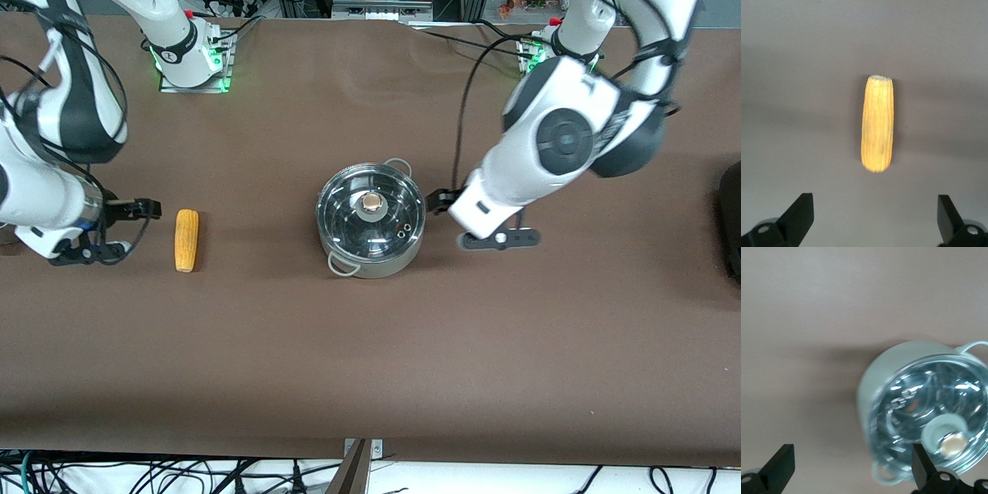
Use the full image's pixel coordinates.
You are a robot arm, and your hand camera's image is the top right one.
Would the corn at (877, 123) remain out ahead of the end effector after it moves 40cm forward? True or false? False.
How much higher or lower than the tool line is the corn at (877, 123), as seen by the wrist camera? Up 4.0cm.
